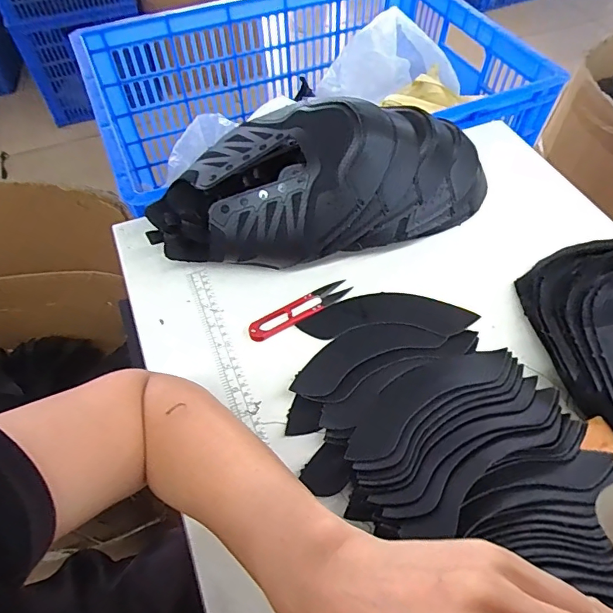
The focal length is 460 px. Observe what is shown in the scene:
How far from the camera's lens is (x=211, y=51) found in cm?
88.9

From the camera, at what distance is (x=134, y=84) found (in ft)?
2.869

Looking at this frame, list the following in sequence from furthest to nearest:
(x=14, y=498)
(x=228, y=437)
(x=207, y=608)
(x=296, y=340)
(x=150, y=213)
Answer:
(x=150, y=213), (x=296, y=340), (x=207, y=608), (x=228, y=437), (x=14, y=498)

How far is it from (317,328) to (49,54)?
6.386 ft

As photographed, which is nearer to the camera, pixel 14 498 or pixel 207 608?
pixel 14 498

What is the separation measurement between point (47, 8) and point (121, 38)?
1.215 metres

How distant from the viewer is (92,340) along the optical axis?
1.202 meters

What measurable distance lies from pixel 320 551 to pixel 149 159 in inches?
37.62

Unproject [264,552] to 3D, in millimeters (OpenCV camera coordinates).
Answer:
(-20, 115, 218)

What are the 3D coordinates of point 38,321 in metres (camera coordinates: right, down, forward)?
(-0.653, 0.036, 1.132)

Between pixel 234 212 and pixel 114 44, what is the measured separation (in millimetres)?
606

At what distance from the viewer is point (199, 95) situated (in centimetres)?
93.9

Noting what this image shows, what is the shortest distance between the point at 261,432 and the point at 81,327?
3.084 ft

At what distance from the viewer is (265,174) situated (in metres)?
0.478

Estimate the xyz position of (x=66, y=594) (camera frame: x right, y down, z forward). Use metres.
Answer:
(-0.242, 0.291, 0.469)

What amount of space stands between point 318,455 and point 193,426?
0.138 meters

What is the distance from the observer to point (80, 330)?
118.8 centimetres

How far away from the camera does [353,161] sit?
1.436 feet

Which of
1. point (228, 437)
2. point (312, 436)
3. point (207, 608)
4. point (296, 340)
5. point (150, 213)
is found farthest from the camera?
point (150, 213)

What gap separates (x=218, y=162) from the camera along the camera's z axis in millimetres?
476

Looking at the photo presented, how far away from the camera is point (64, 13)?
1730mm

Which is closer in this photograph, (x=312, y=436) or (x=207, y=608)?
(x=207, y=608)

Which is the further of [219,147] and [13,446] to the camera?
[219,147]
